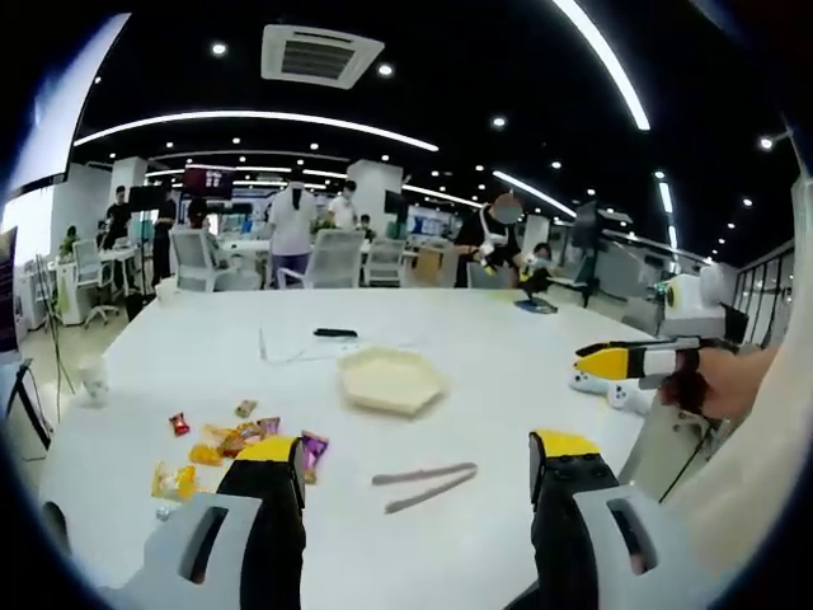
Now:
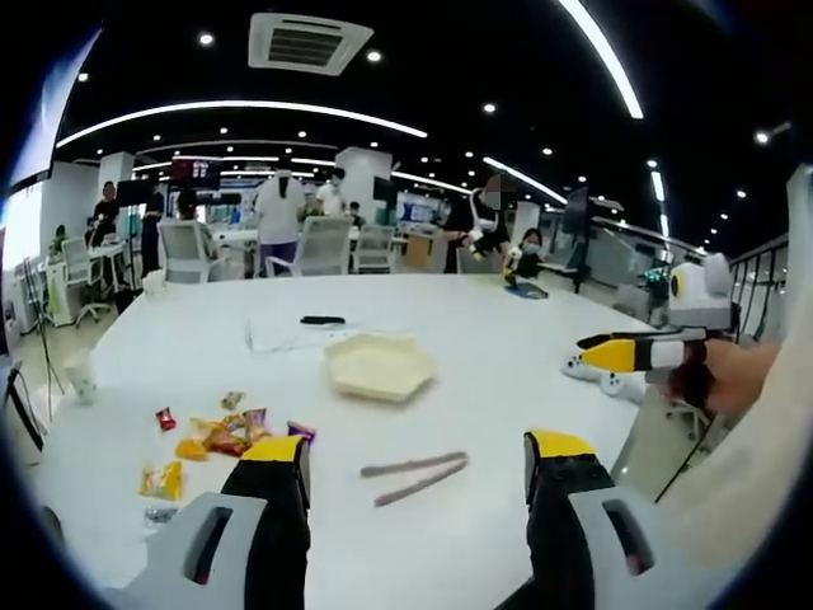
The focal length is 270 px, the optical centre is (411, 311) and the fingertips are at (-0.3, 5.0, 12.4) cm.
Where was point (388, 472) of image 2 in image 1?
[398, 480]
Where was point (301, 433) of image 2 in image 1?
[313, 441]
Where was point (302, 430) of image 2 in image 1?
[316, 439]
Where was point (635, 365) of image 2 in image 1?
[628, 373]
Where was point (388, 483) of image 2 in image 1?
[398, 491]
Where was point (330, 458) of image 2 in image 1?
[343, 466]
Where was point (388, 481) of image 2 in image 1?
[398, 489]
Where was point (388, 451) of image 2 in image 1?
[398, 461]
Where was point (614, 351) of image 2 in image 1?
[608, 359]
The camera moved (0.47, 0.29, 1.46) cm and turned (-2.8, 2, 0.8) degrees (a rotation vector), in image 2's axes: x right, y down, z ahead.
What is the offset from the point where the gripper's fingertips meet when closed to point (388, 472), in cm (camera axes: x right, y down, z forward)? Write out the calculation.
Match in image 1: (398, 480)
Lens distortion: too large to triangulate
Depth by eye ≈ 29.4 cm
Right of the camera ≈ -3.0 cm
Down from the camera ≈ 20.1 cm
From the fingertips = (right, down, depth) − fingertips = (-3.0, 20.1, 29.4) − (-0.3, 5.0, 12.4) = (-2.7, 15.1, 17.0) cm
Would the fingertips close on that exact spot? no
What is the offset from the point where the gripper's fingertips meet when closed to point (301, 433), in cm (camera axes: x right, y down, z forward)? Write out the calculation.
Match in image 1: (313, 441)
Lens distortion: too large to triangulate
Depth by eye ≈ 31.3 cm
Right of the camera ≈ -14.7 cm
Down from the camera ≈ 16.4 cm
From the fingertips = (right, down, depth) − fingertips = (-14.7, 16.4, 31.3) − (-0.3, 5.0, 12.4) = (-14.4, 11.4, 18.9) cm
Would the fingertips close on that exact spot? no
